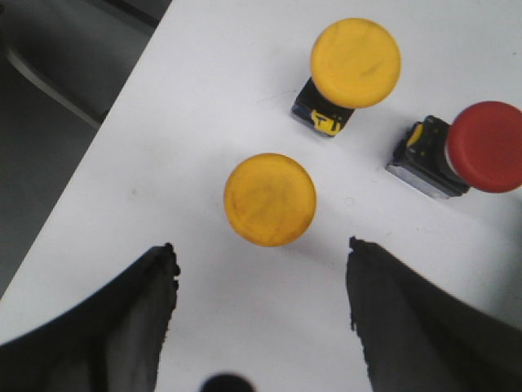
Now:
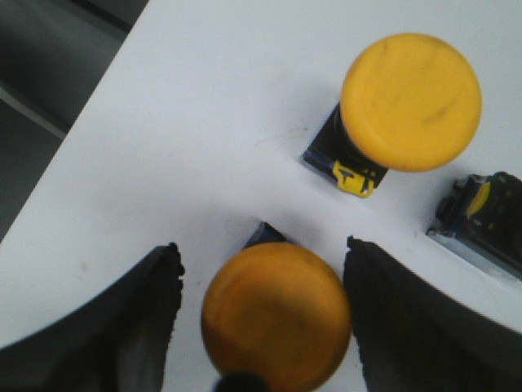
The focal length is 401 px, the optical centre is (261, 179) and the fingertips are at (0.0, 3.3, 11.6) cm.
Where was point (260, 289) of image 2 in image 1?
[259, 178]
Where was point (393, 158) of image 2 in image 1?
[344, 99]
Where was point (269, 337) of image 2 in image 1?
[265, 207]
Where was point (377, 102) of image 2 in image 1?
[331, 63]
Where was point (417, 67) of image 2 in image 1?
[357, 40]
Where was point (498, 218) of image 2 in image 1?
[428, 148]
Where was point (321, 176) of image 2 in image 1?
[306, 125]
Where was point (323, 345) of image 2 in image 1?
[298, 213]
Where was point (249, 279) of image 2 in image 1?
[252, 173]
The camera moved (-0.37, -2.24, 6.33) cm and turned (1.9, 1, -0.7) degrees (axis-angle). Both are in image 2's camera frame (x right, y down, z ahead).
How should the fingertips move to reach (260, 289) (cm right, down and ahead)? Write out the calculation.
In image 1: (259, 178)
Lens distortion: small
With the camera's turn undone = (259, 178) rotated by (-1.9, -1, 0.7) degrees = (252, 191)
Shift in y = 191 − 289 = -98 px
Pixels from centre = 191 − 179 = 12 px
Depth = (focal length × move down − pixels from centre × move ahead) / shift = (401 × (-2.24) − 12 × 6.33) / (-98) = (-898.24 − 75.96) / (-98) = -974.2 / (-98) = 9.9 cm
Right of the camera = (x − centre x) × depth / focal length = (260 − 261) × 9.9 / 401 = 0.0 cm
Down from the camera = (y − centre y) × depth / focal length = (289 − 179) × 9.9 / 401 = 2.7 cm
From the fingertips = (right, down, depth) − fingertips = (0.0, 2.7, 9.9) − (0.0, 3.3, 11.6) = (0.0, -0.6, -1.7) cm
If I closed now, would that point be between the fingertips? maybe
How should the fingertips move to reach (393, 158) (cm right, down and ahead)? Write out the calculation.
In image 1: (344, 99)
Lens distortion: small
With the camera's turn undone = (344, 99) rotated by (-1.9, -1, 0.7) degrees = (337, 114)
Shift in x = 337 − 393 = -56 px
Pixels from centre = 337 − 261 = 76 px
Depth = (focal length × move right − pixels from centre × move ahead) / shift = (401 × (-0.37) − 76 × 6.33) / (-56) = (-148.37 − 481.08) / (-56) = -629.45 / (-56) = 11.2 cm
Right of the camera = (x − centre x) × depth / focal length = (393 − 261) × 11.2 / 401 = 3.7 cm
Down from the camera = (y − centre y) × depth / focal length = (158 − 179) × 11.2 / 401 = -0.6 cm
From the fingertips = (right, down, depth) − fingertips = (3.7, -0.6, 11.2) − (0.0, 3.3, 11.6) = (3.7, -3.9, -0.4) cm
If I closed now, would that point be between the fingertips? no
